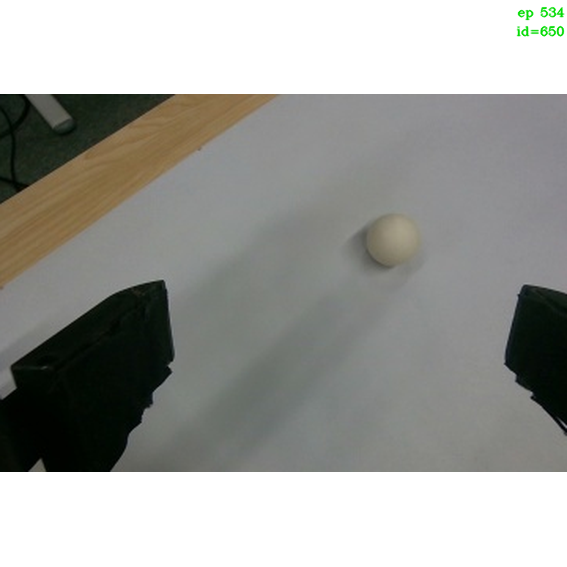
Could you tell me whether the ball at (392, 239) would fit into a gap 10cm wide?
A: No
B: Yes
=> B
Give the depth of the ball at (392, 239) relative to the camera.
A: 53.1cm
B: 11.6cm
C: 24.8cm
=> C
